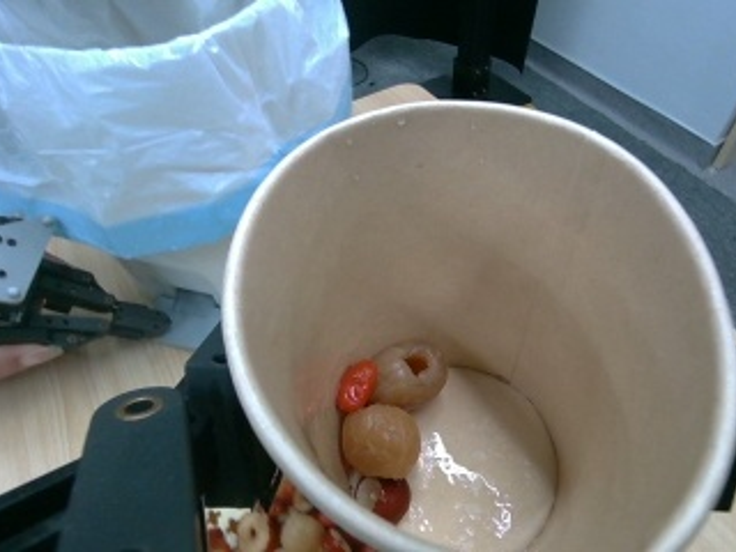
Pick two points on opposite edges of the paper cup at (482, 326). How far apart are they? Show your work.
Real size ≈ 7.0 cm
Edge pixels: (224, 326), (732, 326)
Apparent size = 732 - 224 = 508 px
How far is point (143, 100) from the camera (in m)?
0.241
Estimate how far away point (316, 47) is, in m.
0.291
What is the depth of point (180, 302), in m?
0.421
